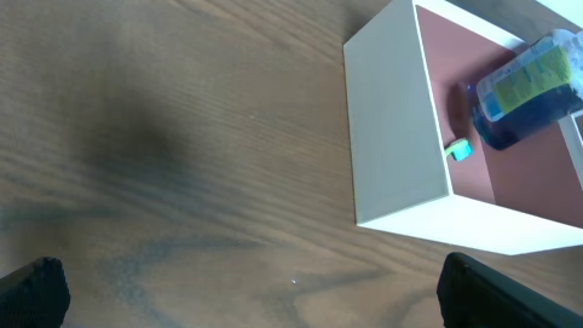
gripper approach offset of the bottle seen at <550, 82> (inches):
10
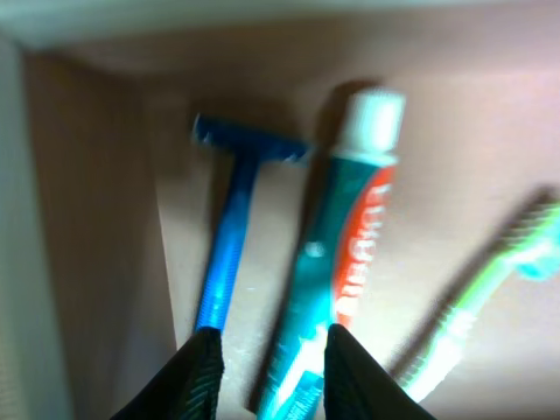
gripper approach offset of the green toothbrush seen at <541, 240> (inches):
2
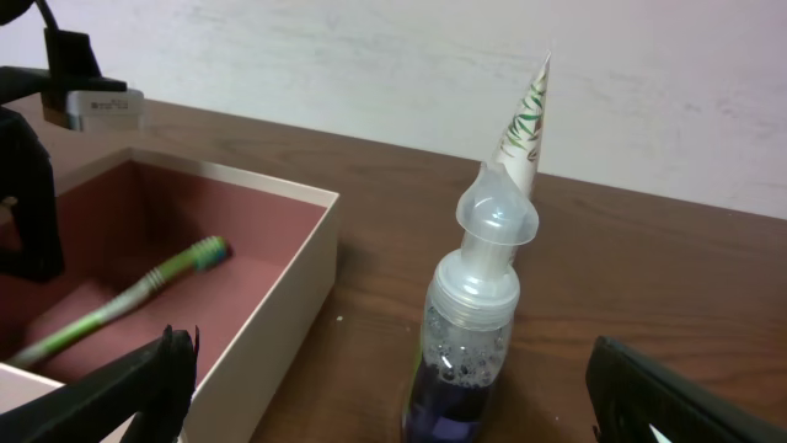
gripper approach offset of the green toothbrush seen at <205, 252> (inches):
9
